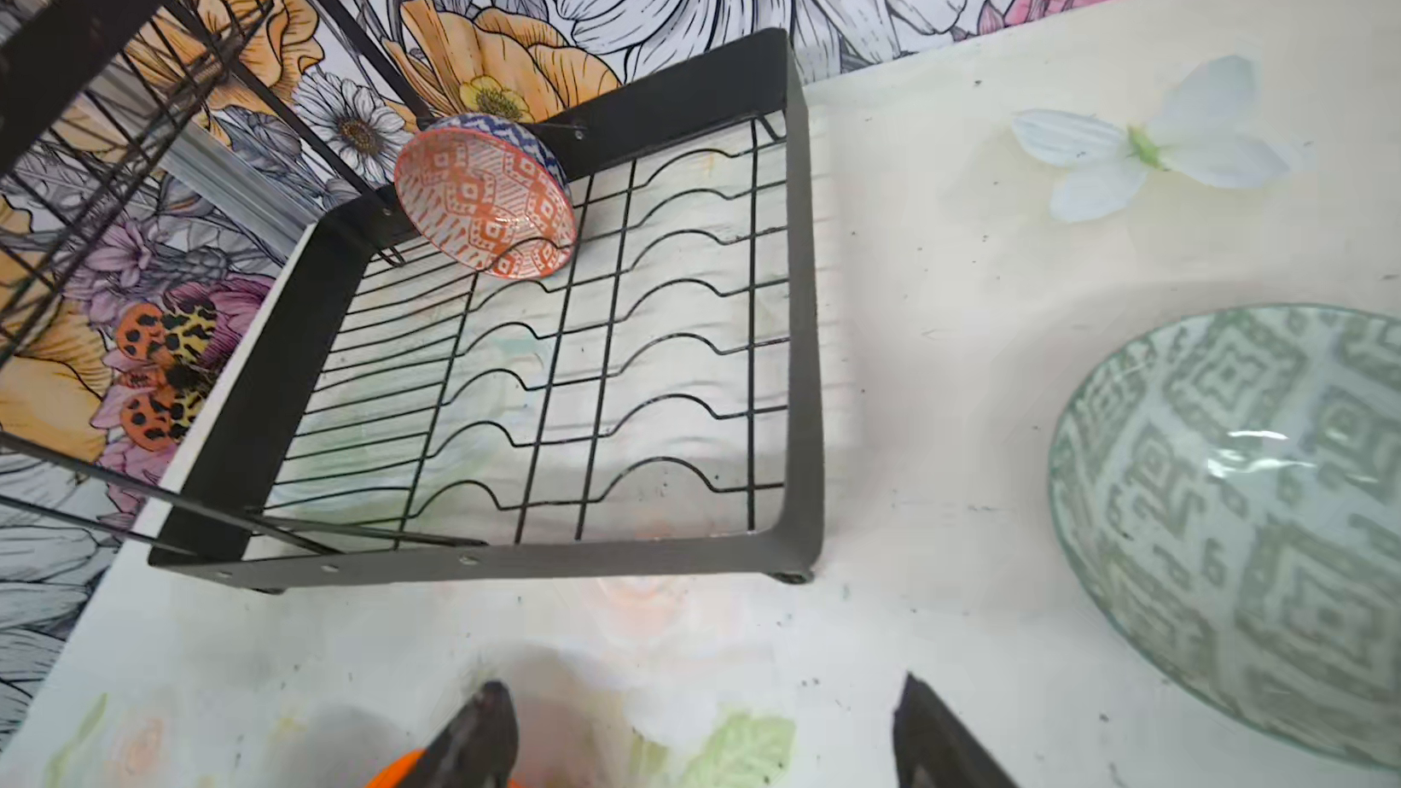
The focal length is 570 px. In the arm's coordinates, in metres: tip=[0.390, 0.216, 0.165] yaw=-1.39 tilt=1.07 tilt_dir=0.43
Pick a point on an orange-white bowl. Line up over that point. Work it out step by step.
Orange-white bowl: pixel (483, 195)
Where the gripper would land: (876, 738)
Error right in the image ~ -0.198 m
Error up in the image ~ 0.285 m
Image right, in the arm's axes = (cos(yaw), sin(yaw)) = (cos(-1.39), sin(-1.39)) = (0.180, -0.984)
Image up, in the arm's axes = (-sin(yaw), cos(yaw)) = (0.984, 0.180)
Move = error right * image right + error up * image up = -0.198 * (0.180, -0.984) + 0.285 * (0.984, 0.180) = (0.245, 0.246) m
Goal = tip + move = (0.390, 0.216) + (0.245, 0.246) = (0.635, 0.462) m
Distance to move = sqrt(0.245**2 + 0.246**2) = 0.347 m
Lined up before the move (within 0.02 m)? 0.347 >= 0.02, so no
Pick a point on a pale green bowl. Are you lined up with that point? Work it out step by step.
Pale green bowl: pixel (1316, 537)
Where the gripper would land: (876, 738)
Error right in the image ~ 0.156 m
Error up in the image ~ 0.056 m
Image right, in the arm's axes = (cos(yaw), sin(yaw)) = (cos(-1.39), sin(-1.39)) = (0.180, -0.984)
Image up, in the arm's axes = (-sin(yaw), cos(yaw)) = (0.984, 0.180)
Move = error right * image right + error up * image up = 0.156 * (0.180, -0.984) + 0.056 * (0.984, 0.180) = (0.083, -0.143) m
Goal = tip + move = (0.390, 0.216) + (0.083, -0.143) = (0.473, 0.073) m
Distance to move = sqrt(0.083**2 + (-0.143)**2) = 0.165 m
Lined up (within 0.02 m)? 0.165 >= 0.02, so no
